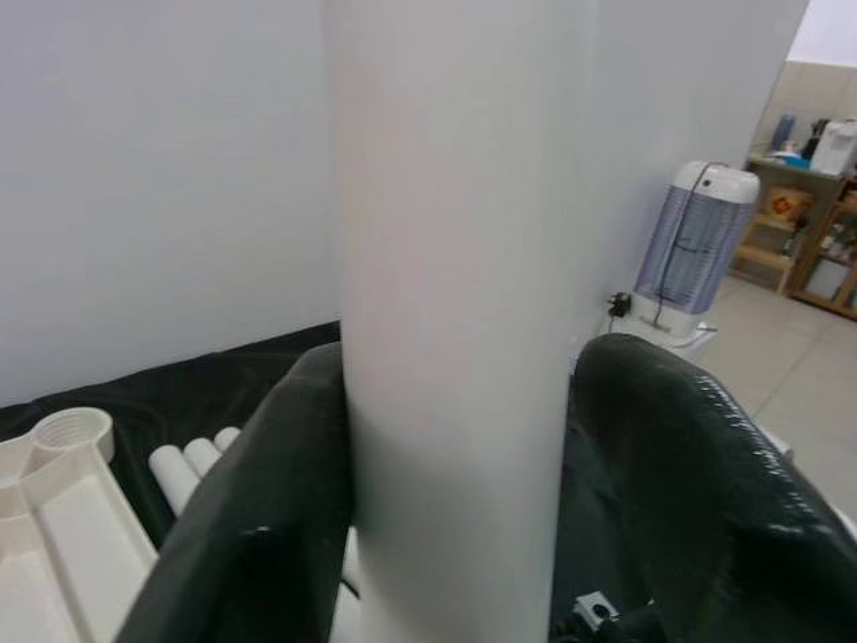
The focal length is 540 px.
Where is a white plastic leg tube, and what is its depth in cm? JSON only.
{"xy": [453, 97], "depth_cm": 6.2}
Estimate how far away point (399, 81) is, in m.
0.063
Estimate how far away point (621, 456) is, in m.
0.080
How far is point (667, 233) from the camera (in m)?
1.159
